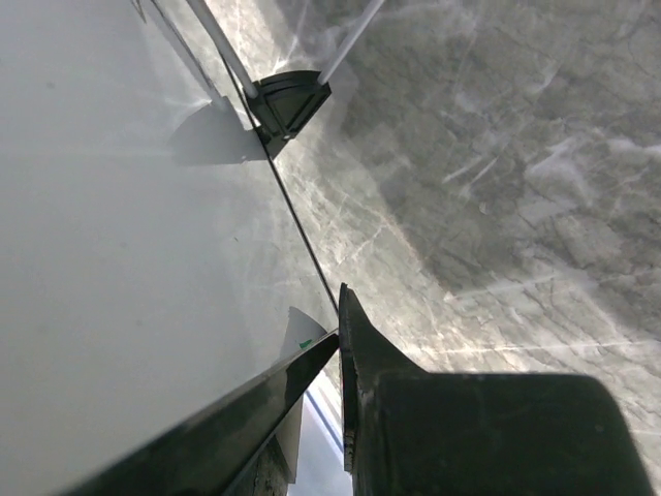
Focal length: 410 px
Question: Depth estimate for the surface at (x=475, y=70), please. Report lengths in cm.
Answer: 15.2 centimeters

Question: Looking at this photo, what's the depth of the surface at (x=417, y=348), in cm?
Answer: 24.6 centimeters

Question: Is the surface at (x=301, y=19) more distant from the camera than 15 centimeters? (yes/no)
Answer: Yes

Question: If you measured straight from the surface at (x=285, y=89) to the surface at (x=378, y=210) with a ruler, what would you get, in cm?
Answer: 8.2 centimeters

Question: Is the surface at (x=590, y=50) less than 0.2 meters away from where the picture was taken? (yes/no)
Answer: Yes

